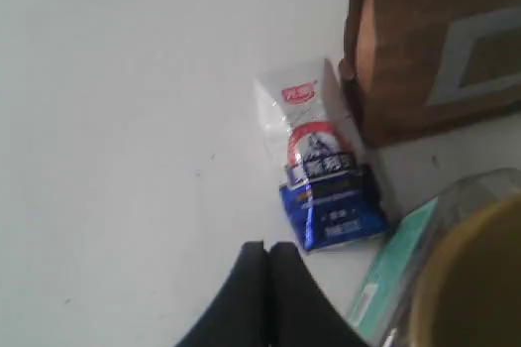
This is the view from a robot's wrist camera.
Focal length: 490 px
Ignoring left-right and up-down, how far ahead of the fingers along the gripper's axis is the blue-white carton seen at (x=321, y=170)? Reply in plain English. It's 0.129m.
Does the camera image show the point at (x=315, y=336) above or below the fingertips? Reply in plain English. The point at (x=315, y=336) appears below the fingertips in the camera image.
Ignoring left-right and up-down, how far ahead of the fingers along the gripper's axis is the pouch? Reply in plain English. It's 0.105m.
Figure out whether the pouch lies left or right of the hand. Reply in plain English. The answer is right.
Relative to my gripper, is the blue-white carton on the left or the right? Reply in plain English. Confirmed: right.
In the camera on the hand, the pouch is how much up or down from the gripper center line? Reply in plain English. The pouch is 0.046m up.
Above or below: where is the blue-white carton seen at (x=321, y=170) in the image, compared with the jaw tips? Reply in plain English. The blue-white carton seen at (x=321, y=170) appears above the jaw tips in the image.
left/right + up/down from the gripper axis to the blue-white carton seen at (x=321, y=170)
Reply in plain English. You'd move 0.029m right and 0.027m down.
